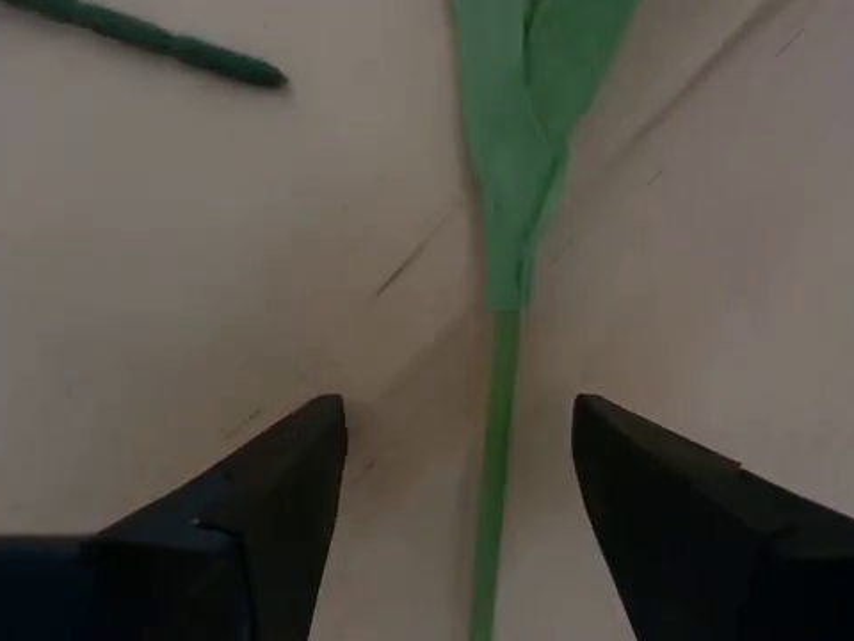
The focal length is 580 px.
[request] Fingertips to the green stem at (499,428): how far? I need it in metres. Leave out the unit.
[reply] 0.008
